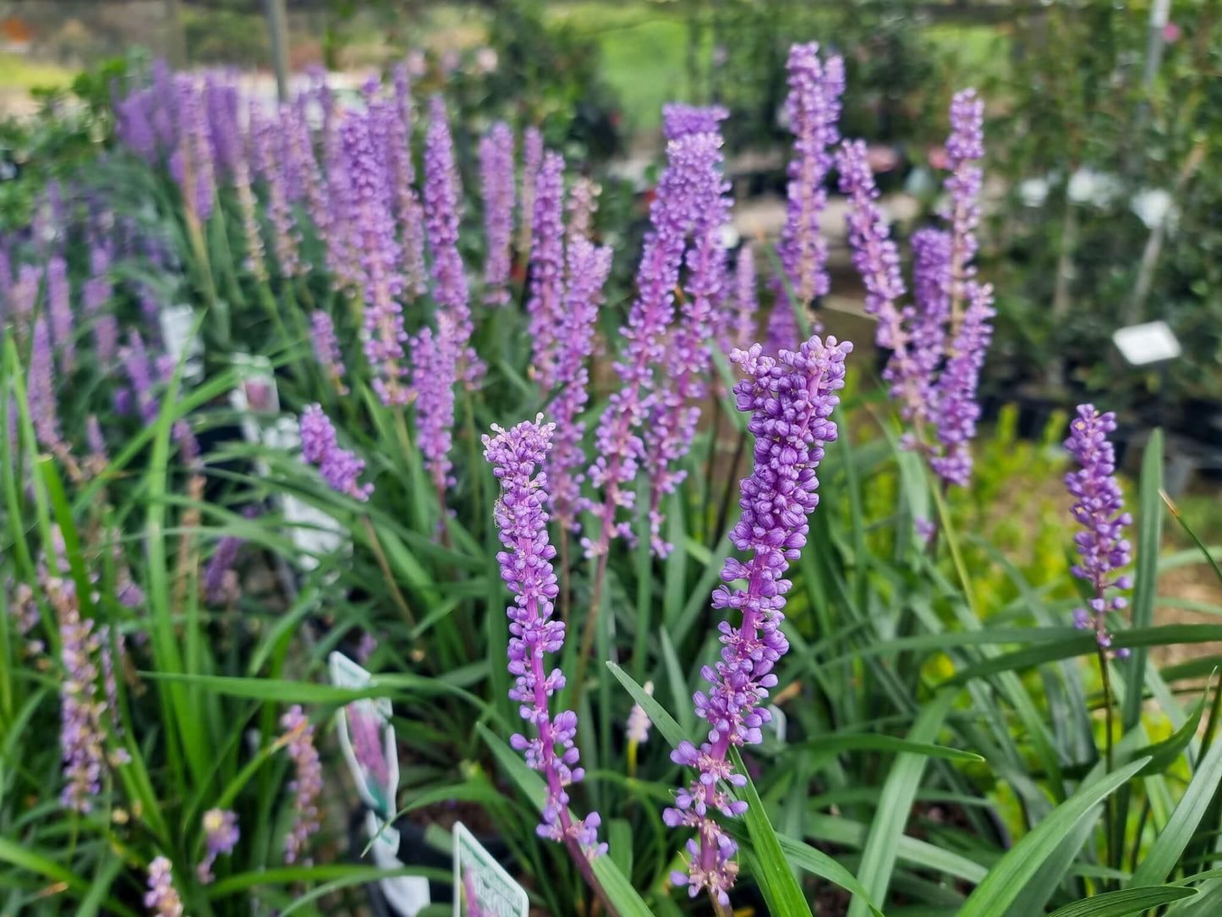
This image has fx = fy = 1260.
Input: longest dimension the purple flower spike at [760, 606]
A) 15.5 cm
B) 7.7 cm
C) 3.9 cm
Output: A
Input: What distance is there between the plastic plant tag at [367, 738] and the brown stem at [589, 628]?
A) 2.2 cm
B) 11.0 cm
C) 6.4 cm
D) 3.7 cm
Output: B
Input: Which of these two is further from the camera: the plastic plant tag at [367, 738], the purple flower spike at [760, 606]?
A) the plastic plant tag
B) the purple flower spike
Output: A
